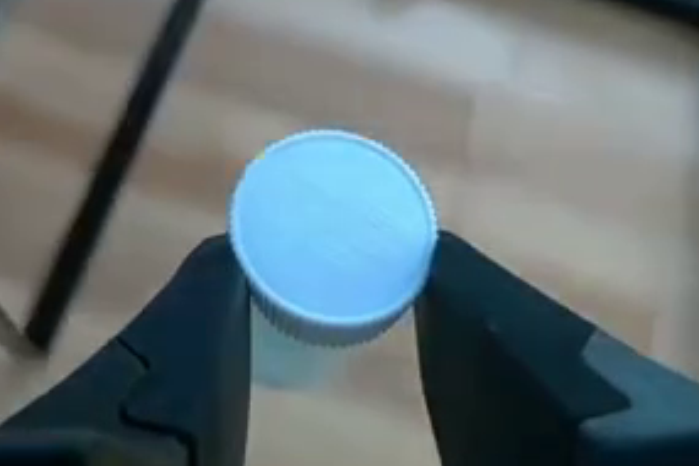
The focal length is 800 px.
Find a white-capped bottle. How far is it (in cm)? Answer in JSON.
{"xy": [334, 239], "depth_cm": 9.6}
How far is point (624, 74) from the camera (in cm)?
31.5
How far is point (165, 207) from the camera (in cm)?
26.6
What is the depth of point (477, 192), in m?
0.284
